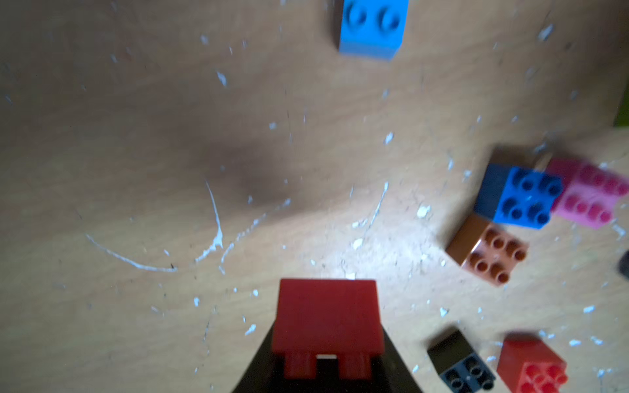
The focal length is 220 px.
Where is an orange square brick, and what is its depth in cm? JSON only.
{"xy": [483, 249], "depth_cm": 13.9}
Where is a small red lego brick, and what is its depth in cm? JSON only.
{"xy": [531, 369], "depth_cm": 16.3}
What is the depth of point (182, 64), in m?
0.13
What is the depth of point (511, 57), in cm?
13.2
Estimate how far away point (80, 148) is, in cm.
14.1
